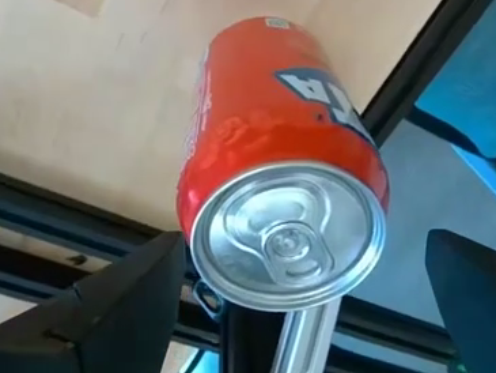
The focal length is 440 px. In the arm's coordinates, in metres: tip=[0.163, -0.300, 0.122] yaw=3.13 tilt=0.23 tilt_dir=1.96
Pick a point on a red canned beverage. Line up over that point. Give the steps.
Red canned beverage: at (283, 191)
Going straight down, the gripper lands at: (300, 212)
Offset right in the picture ≈ -0.004 m
Offset up in the picture ≈ 0.008 m
Picture right, in the arm's axes = (cos(yaw), sin(yaw)) = (cos(3.13), sin(3.13)) = (-1.000, 0.012)
Picture up, in the arm's axes = (-sin(yaw), cos(yaw)) = (-0.012, -1.000)
Move = offset right × picture right + offset up × picture up = -0.004 × (-1.000, 0.012) + 0.008 × (-0.012, -1.000) = (0.004, -0.008) m
Target = tip + move = (0.163, -0.300) + (0.004, -0.008) = (0.167, -0.308) m
Distance to move = √(0.004² + (-0.008)²) = 0.009 m
Lined up before the move (within 0.02 m)? 0.009 < 0.02, so yes
